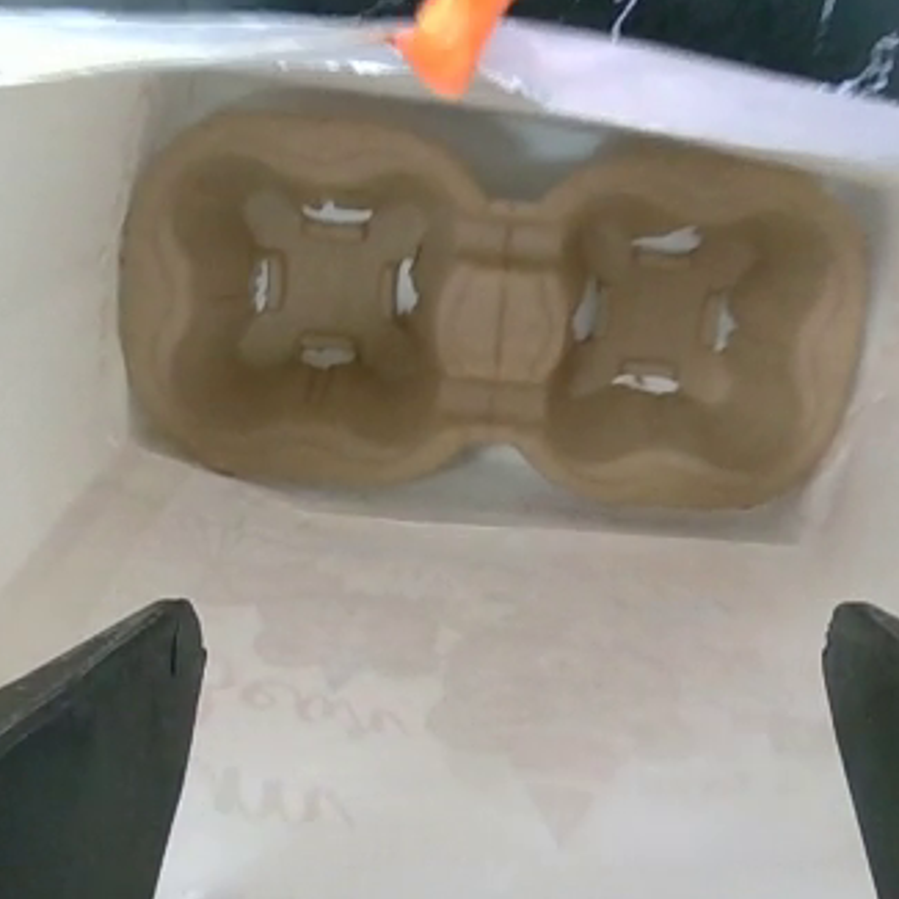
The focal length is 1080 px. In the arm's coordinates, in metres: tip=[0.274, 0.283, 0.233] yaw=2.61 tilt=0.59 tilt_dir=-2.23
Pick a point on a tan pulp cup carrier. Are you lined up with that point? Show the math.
Tan pulp cup carrier: at (343, 318)
Spot straight below the gripper: (466, 374)
Gap right in the picture ~ -0.038 m
Gap up in the picture ~ 0.012 m
Picture right, in the arm's axes = (cos(yaw), sin(yaw)) = (cos(2.61), sin(2.61)) = (-0.862, 0.507)
Picture up, in the arm's axes = (-sin(yaw), cos(yaw)) = (-0.507, -0.862)
Move = gap right * picture right + gap up * picture up = -0.038 * (-0.862, 0.507) + 0.012 * (-0.507, -0.862) = (0.027, -0.030) m
Target = tip + move = (0.274, 0.283) + (0.027, -0.030) = (0.301, 0.253) m
Length of the move = sqrt(0.027**2 + (-0.030)**2) = 0.040 m
Lined up (within 0.02 m)? 0.040 >= 0.02, so no
